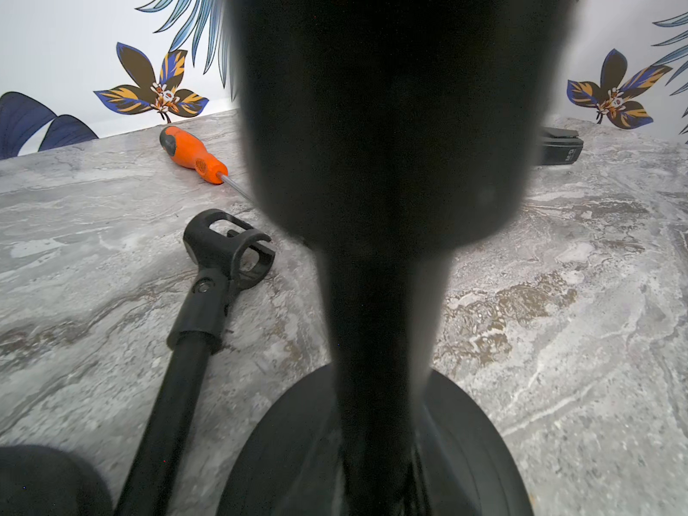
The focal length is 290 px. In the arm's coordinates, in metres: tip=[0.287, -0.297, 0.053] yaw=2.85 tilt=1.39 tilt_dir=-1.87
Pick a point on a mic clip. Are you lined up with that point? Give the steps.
Mic clip: pixel (228, 249)
Spot straight below the gripper: (377, 462)
Error right in the image: about -0.088 m
Error up in the image: about 0.088 m
Image right, in the arm's axes = (cos(yaw), sin(yaw)) = (cos(2.85), sin(2.85)) = (-0.958, 0.287)
Image up, in the arm's axes = (-sin(yaw), cos(yaw)) = (-0.287, -0.958)
Move = error right * image right + error up * image up = -0.088 * (-0.958, 0.287) + 0.088 * (-0.287, -0.958) = (0.059, -0.110) m
Goal = tip + move = (0.287, -0.297) + (0.059, -0.110) = (0.346, -0.407) m
Length of the move = sqrt(0.059^2 + (-0.110)^2) = 0.125 m
Lined up (within 0.02 m)? 0.125 >= 0.02, so no
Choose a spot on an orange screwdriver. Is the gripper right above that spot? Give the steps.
Orange screwdriver: pixel (192, 153)
Spot straight below the gripper: (377, 462)
Error right in the image: about -0.186 m
Error up in the image: about 0.237 m
Image right, in the arm's axes = (cos(yaw), sin(yaw)) = (cos(2.85), sin(2.85)) = (-0.958, 0.287)
Image up, in the arm's axes = (-sin(yaw), cos(yaw)) = (-0.287, -0.958)
Move = error right * image right + error up * image up = -0.186 * (-0.958, 0.287) + 0.237 * (-0.287, -0.958) = (0.110, -0.280) m
Goal = tip + move = (0.287, -0.297) + (0.110, -0.280) = (0.397, -0.577) m
Length of the move = sqrt(0.110^2 + (-0.280)^2) = 0.301 m
Lined up (within 0.02 m)? 0.301 >= 0.02, so no
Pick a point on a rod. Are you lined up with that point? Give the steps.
Rod: pixel (182, 366)
Spot straight below the gripper: (377, 462)
Error right in the image: about -0.089 m
Error up in the image: about 0.029 m
Image right, in the arm's axes = (cos(yaw), sin(yaw)) = (cos(2.85), sin(2.85)) = (-0.958, 0.287)
Image up, in the arm's axes = (-sin(yaw), cos(yaw)) = (-0.287, -0.958)
Move = error right * image right + error up * image up = -0.089 * (-0.958, 0.287) + 0.029 * (-0.287, -0.958) = (0.077, -0.053) m
Goal = tip + move = (0.287, -0.297) + (0.077, -0.053) = (0.364, -0.350) m
Length of the move = sqrt(0.077^2 + (-0.053)^2) = 0.093 m
Lined up (within 0.02 m)? 0.093 >= 0.02, so no
